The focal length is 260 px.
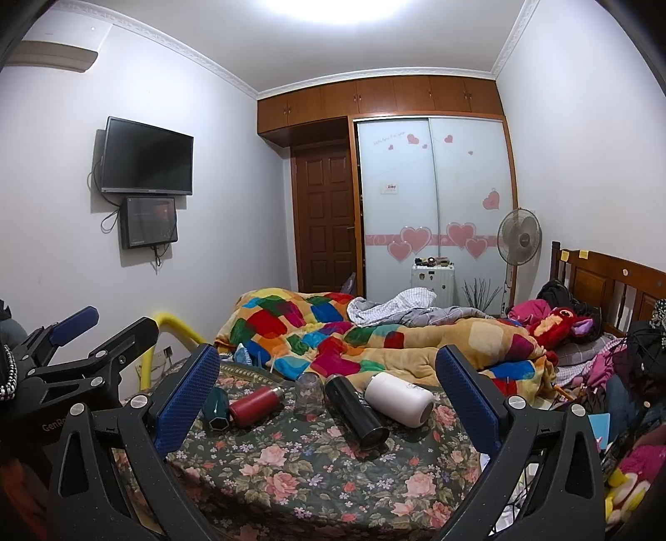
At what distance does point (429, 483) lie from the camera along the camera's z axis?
11.78 inches

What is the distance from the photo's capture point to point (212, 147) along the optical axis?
5.968 feet

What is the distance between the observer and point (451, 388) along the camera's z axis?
9.6 cm

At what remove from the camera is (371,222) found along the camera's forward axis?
7.745 ft

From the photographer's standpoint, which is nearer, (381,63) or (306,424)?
(306,424)

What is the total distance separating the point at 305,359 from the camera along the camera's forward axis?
0.933 metres

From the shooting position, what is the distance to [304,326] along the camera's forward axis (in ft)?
3.951

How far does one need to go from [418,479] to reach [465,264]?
218.2 cm

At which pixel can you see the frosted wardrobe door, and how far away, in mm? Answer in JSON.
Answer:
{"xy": [393, 187], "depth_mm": 2229}

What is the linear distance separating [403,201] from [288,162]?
5.525ft

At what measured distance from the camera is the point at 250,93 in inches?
86.90

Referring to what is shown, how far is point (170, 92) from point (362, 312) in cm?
199.3

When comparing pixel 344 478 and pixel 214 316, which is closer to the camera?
pixel 344 478

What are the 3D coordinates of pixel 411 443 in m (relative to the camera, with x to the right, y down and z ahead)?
(0.167, 0.326, 0.399)

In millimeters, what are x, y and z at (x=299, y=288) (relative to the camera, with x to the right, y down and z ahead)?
(-328, 170, 3397)

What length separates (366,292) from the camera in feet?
8.164

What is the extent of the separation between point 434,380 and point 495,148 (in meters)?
2.280
